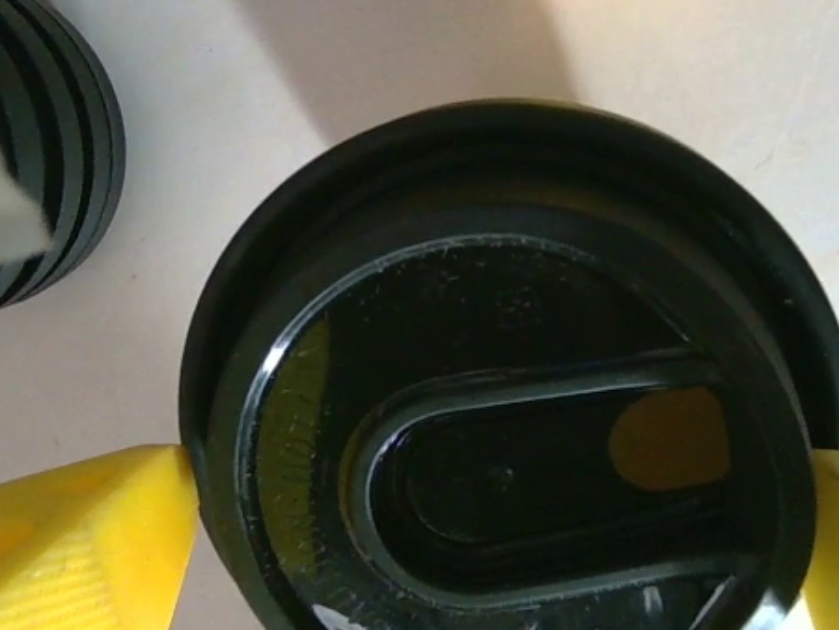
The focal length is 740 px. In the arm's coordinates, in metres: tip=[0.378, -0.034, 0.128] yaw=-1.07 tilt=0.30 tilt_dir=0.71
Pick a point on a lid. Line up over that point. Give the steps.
Lid: pixel (500, 422)
Going straight down, the gripper lands at: (493, 483)
Error right in the image ~ 0.001 m
Error up in the image ~ 0.012 m
Image right, in the arm's axes = (cos(yaw), sin(yaw)) = (cos(-1.07), sin(-1.07)) = (0.480, -0.877)
Image up, in the arm's axes = (-sin(yaw), cos(yaw)) = (0.877, 0.480)
Move = error right * image right + error up * image up = 0.001 * (0.480, -0.877) + 0.012 * (0.877, 0.480) = (0.011, 0.005) m
Target = tip + move = (0.378, -0.034) + (0.011, 0.005) = (0.389, -0.029) m
Distance to move = sqrt(0.011**2 + 0.005**2) = 0.012 m
Already lined up (within 0.02 m)? 0.012 < 0.02, so yes
